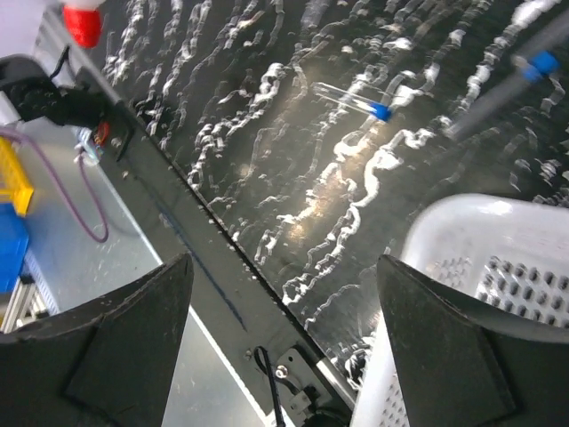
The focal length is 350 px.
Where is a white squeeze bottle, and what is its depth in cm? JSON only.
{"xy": [82, 17], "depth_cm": 36.1}
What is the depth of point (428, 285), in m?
0.105
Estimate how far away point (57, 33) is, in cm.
68.3
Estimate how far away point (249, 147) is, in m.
0.430
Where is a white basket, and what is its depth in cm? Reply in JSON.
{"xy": [499, 249], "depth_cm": 27.8}
